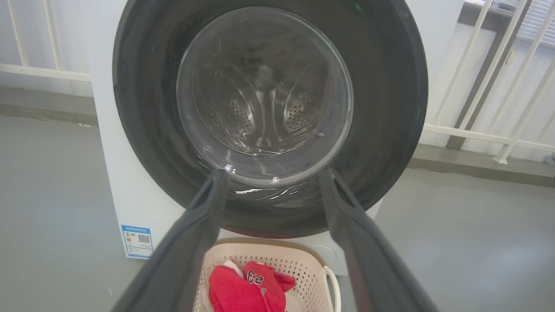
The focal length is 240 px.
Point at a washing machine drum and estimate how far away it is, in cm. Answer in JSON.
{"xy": [270, 67], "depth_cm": 44.1}
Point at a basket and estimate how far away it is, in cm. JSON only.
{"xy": [294, 260], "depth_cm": 58.8}
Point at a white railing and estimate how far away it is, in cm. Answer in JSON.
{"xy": [56, 73], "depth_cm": 121.6}
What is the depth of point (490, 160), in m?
1.582
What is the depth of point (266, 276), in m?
0.514
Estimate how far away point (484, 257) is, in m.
0.848
